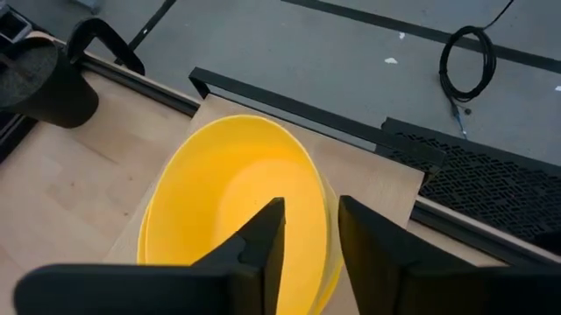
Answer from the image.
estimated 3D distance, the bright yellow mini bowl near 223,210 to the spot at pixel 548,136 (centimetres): 155
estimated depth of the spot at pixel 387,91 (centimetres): 143
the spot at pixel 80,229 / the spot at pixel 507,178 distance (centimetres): 92
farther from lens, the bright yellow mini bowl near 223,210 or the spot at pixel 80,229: spot at pixel 80,229
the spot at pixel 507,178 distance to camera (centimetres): 72
